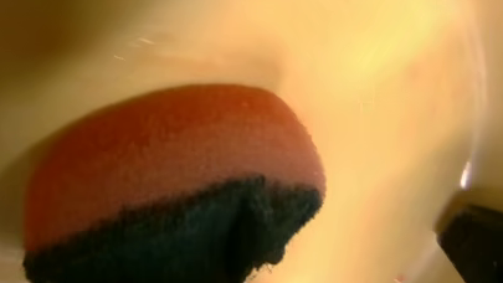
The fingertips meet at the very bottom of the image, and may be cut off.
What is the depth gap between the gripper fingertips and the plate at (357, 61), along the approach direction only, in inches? Roughly 0.5 in.
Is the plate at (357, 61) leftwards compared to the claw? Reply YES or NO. NO
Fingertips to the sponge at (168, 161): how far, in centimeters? It's 3.6 cm.
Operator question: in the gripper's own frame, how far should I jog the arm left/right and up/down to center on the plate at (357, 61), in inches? Move 1.4 in right and 1.9 in up.
